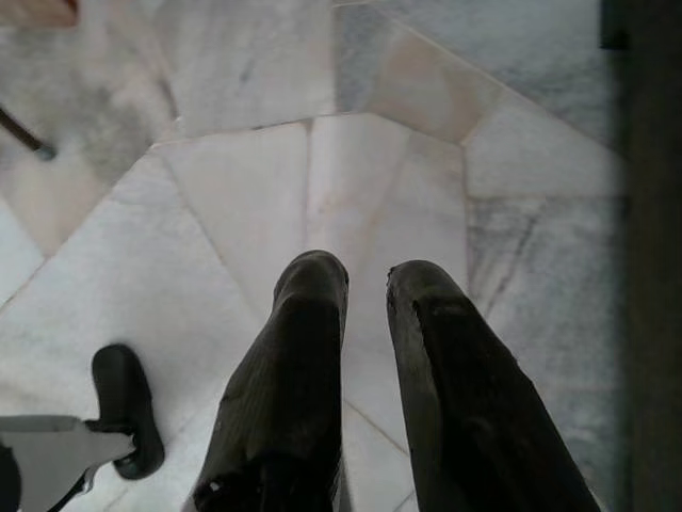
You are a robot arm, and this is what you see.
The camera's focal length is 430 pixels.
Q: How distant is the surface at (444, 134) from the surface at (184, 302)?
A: 464 mm
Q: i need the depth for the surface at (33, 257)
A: 637 mm
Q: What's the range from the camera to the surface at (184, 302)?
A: 630 mm
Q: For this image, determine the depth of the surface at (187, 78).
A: 653 mm
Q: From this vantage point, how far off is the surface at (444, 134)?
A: 646 mm
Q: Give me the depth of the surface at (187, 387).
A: 623 mm
